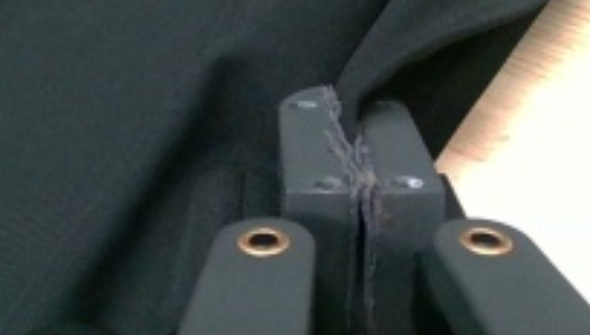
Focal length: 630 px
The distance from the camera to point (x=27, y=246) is 0.159 metres.
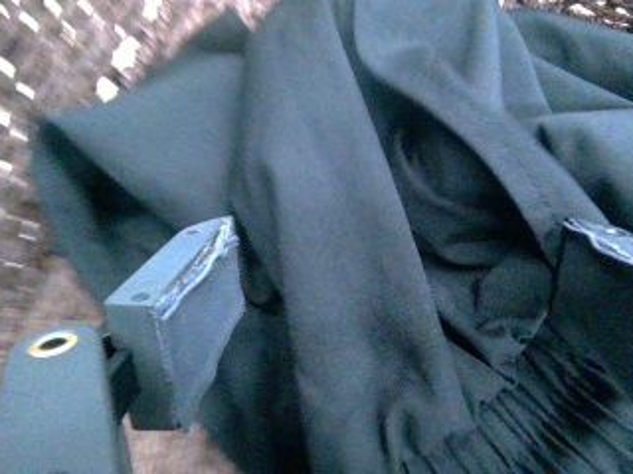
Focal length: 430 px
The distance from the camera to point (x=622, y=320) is 0.075 metres.
